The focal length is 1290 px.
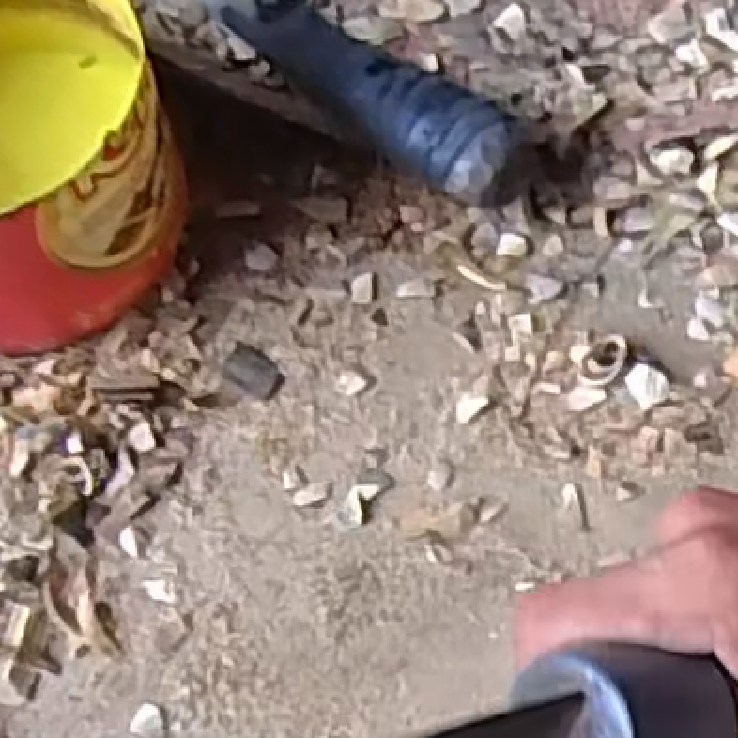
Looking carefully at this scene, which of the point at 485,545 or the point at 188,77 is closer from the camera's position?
the point at 485,545

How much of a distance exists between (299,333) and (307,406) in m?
0.035

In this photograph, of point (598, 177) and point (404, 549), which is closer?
point (404, 549)

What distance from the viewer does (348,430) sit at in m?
0.532

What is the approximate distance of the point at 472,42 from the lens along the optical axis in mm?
610

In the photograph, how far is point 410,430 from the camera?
531 mm

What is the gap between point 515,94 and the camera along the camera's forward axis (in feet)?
1.937

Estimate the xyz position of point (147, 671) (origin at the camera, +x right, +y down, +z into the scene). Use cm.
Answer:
(-8.3, 11.4, 49.1)

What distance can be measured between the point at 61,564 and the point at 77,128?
0.632ft

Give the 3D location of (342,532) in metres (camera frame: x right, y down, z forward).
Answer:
(-0.010, 0.065, 0.511)

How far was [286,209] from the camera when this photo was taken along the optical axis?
57.7 centimetres

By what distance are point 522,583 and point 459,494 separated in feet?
0.146

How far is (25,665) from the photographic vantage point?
48.8 cm

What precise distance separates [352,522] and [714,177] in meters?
0.225

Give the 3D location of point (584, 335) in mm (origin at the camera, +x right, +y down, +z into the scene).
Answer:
(92, -14, 547)

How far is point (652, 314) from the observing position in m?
0.549

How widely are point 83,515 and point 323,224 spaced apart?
0.536 feet

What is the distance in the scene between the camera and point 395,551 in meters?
0.508

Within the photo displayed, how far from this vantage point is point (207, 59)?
603 mm

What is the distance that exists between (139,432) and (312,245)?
11.2 centimetres

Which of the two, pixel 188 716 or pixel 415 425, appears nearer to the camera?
pixel 188 716
